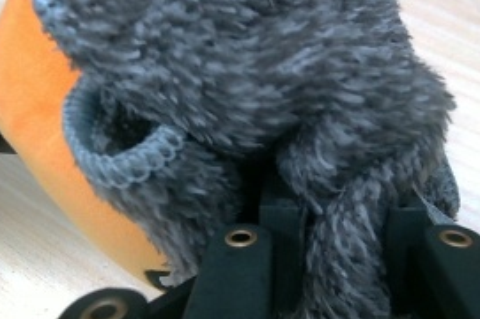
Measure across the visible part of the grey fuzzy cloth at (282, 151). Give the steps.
Actual span ≈ 7.7 cm
Endpoints: (73, 151), (441, 151)
Span in the image = 441 - 73 = 368 px
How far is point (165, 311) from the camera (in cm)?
6.4
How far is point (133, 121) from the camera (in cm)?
8.1
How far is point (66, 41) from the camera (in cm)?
6.9
